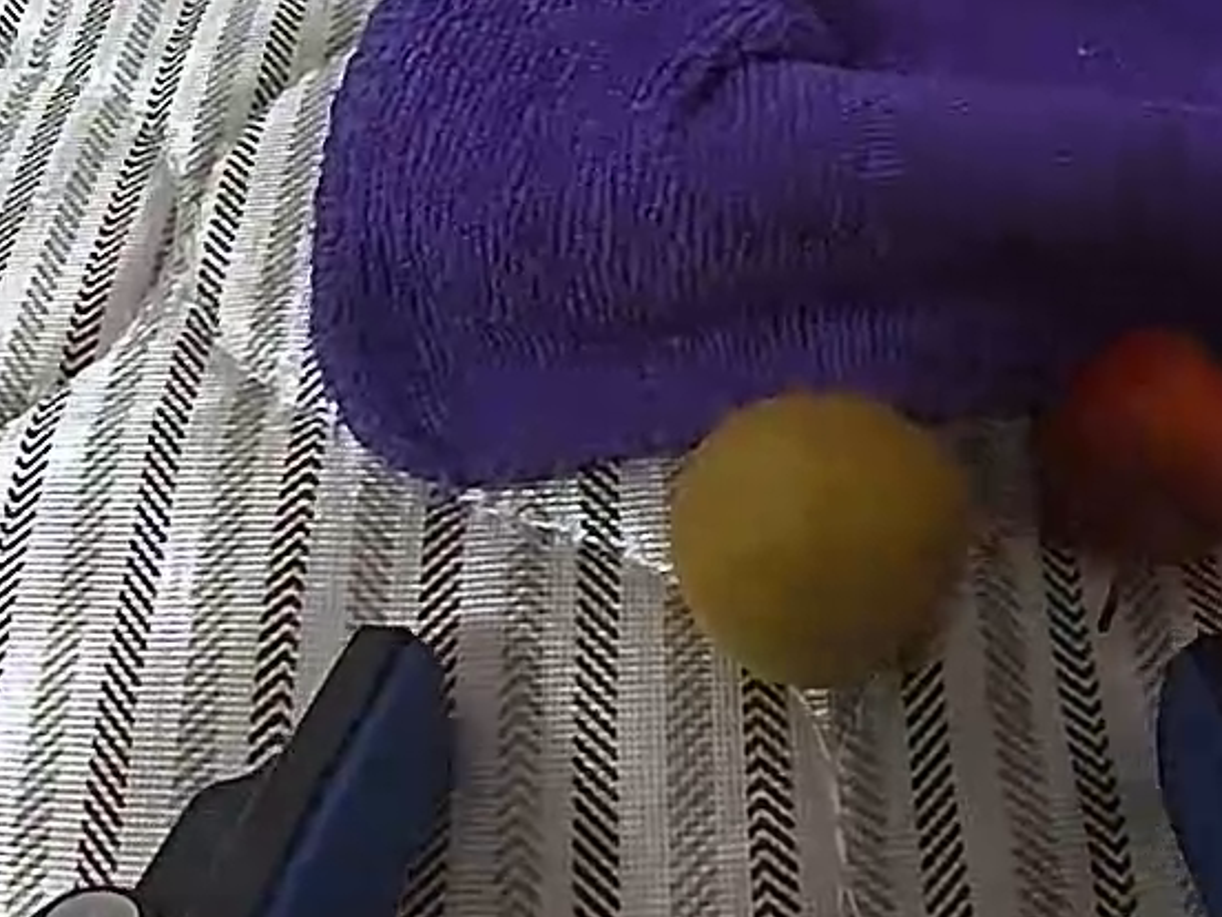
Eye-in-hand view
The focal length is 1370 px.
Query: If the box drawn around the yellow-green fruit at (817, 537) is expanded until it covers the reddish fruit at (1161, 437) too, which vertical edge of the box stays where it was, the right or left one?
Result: left
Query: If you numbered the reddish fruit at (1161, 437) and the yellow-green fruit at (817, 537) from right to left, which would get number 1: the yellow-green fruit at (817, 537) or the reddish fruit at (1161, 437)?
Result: the reddish fruit
